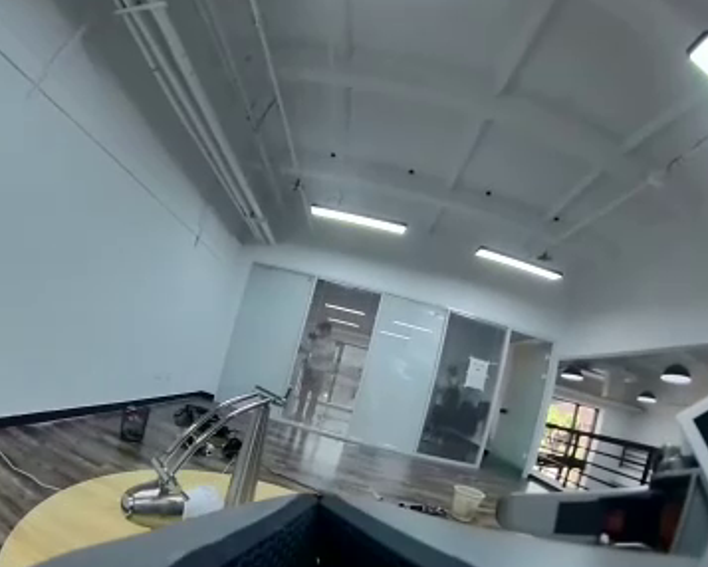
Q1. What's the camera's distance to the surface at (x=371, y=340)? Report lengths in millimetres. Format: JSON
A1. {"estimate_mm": 4599}

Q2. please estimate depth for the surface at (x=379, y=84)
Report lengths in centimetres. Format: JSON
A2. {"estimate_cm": 283.3}

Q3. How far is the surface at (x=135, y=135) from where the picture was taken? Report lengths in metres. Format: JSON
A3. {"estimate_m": 2.190}

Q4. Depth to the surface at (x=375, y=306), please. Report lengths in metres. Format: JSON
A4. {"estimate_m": 4.756}

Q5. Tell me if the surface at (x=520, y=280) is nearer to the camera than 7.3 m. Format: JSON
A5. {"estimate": true}

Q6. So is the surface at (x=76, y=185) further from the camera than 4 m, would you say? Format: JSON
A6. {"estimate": false}

